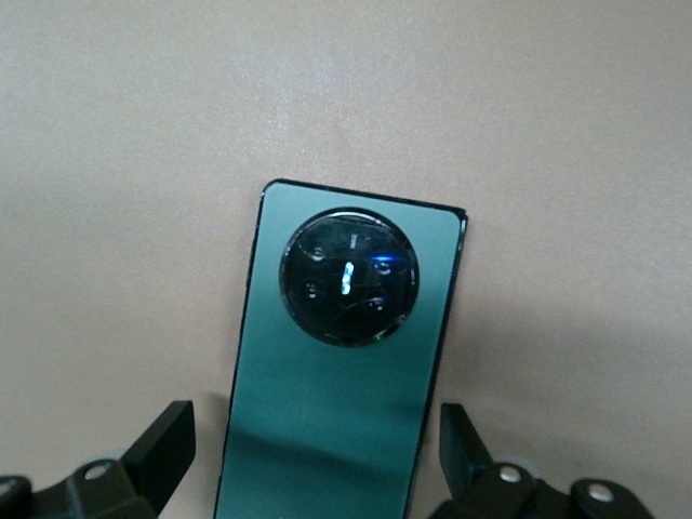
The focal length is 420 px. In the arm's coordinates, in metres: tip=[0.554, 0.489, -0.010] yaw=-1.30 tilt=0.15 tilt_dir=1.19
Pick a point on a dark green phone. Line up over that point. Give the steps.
Dark green phone: at (343, 358)
Going straight down, the gripper lands at: (321, 413)
Error right in the image ≈ 0.010 m
Error up in the image ≈ 0.026 m
Image right, in the arm's axes = (cos(yaw), sin(yaw)) = (cos(-1.30), sin(-1.30)) = (0.267, -0.964)
Image up, in the arm's axes = (-sin(yaw), cos(yaw)) = (0.964, 0.267)
Move = error right · image right + error up · image up = 0.010 · (0.267, -0.964) + 0.026 · (0.964, 0.267) = (0.028, -0.003) m
New position = tip + move = (0.554, 0.489) + (0.028, -0.003) = (0.582, 0.486) m
Length of the move = √(0.028² + (-0.003)²) = 0.028 m
Lined up already (within 0.02 m)? 0.028 ≥ 0.02, so no
